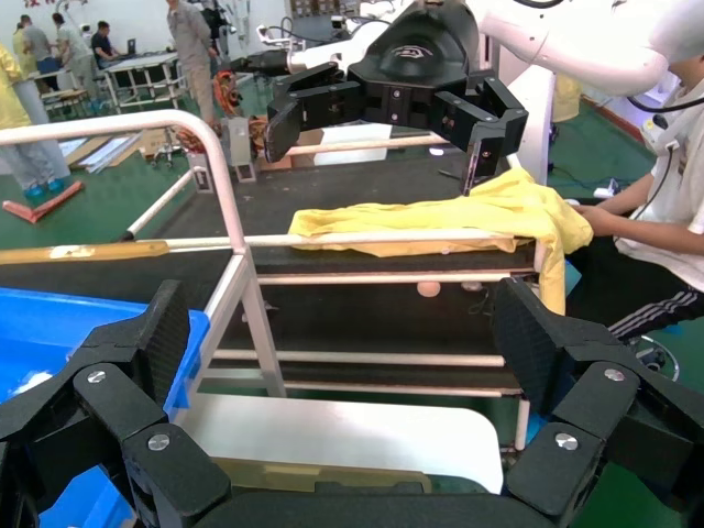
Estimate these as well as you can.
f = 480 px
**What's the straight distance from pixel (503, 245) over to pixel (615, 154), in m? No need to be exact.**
3.38 meters.

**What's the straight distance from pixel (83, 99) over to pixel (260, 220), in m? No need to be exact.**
5.40 meters.

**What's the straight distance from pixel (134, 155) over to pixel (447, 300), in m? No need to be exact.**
4.65 meters.

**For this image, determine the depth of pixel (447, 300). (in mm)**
1683 millimeters.

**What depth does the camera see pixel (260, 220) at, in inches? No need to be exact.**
58 inches.

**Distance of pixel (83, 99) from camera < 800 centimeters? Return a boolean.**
True

